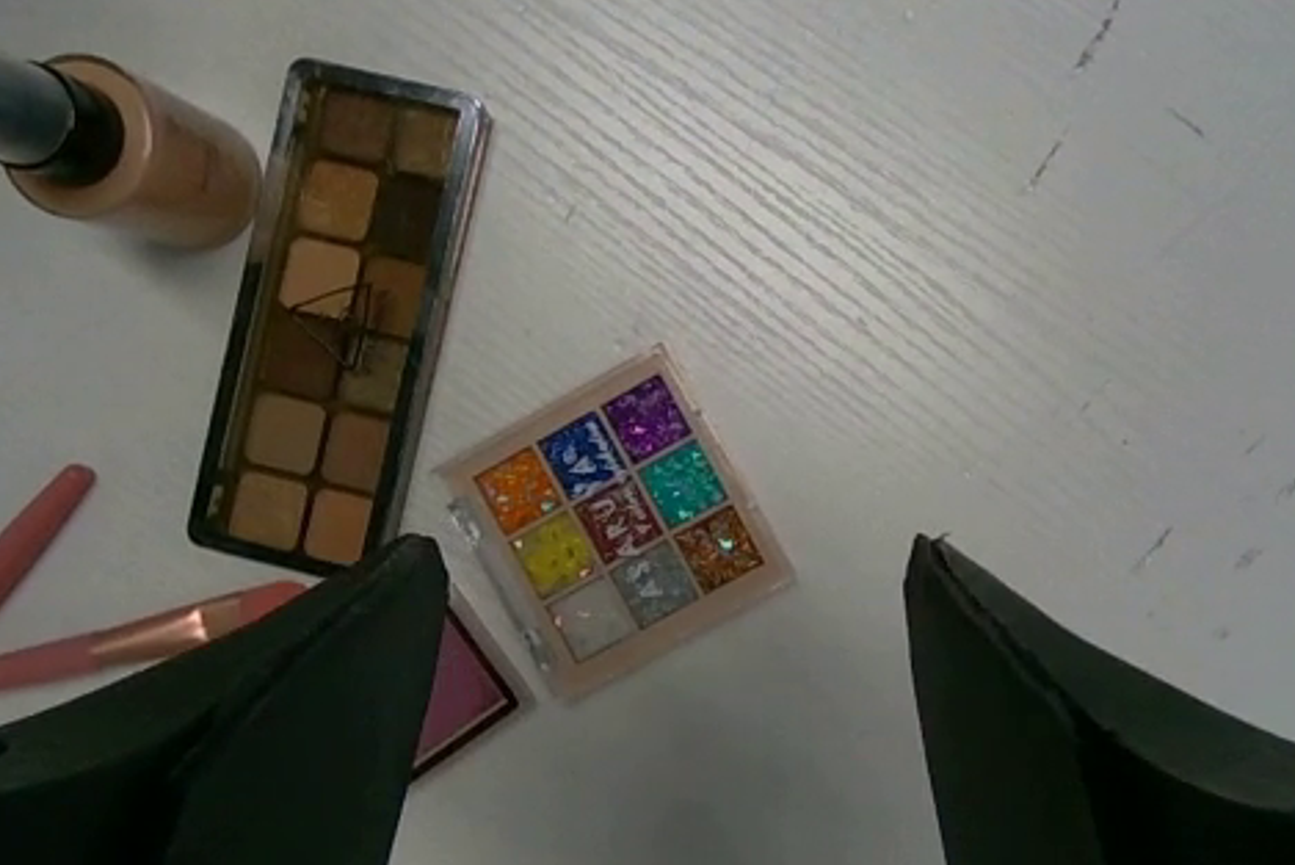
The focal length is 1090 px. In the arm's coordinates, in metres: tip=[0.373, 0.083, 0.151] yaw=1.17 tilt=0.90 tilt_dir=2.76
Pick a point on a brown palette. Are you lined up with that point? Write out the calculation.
Brown palette: at (360, 233)
Where the gripper would land if lowered vertically: (706, 513)
Error right in the picture ~ -0.090 m
Error up in the picture ~ 0.072 m
Picture right, in the arm's axes = (cos(yaw), sin(yaw)) = (cos(1.17), sin(1.17)) = (0.390, 0.921)
Picture up, in the arm's axes = (-sin(yaw), cos(yaw)) = (-0.921, 0.390)
Move = error right * picture right + error up * picture up = -0.090 * (0.390, 0.921) + 0.072 * (-0.921, 0.390) = (-0.101, -0.055) m
Target = tip + move = (0.373, 0.083) + (-0.101, -0.055) = (0.272, 0.028) m
Length of the move = sqrt((-0.101)**2 + (-0.055)**2) = 0.115 m
Lined up (within 0.02 m)? 0.115 >= 0.02, so no
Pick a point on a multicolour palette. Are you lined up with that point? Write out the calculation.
Multicolour palette: at (617, 526)
Where the gripper would land if lowered vertically: (706, 513)
Error right in the picture ~ -0.022 m
Error up in the picture ~ -0.004 m
Picture right, in the arm's axes = (cos(yaw), sin(yaw)) = (cos(1.17), sin(1.17)) = (0.390, 0.921)
Picture up, in the arm's axes = (-sin(yaw), cos(yaw)) = (-0.921, 0.390)
Move = error right * picture right + error up * picture up = -0.022 * (0.390, 0.921) + (-0.004) * (-0.921, 0.390) = (-0.005, -0.022) m
Target = tip + move = (0.373, 0.083) + (-0.005, -0.022) = (0.368, 0.061) m
Length of the move = sqrt((-0.005)**2 + (-0.022)**2) = 0.023 m
Lined up (within 0.02 m)? 0.023 >= 0.02, so no
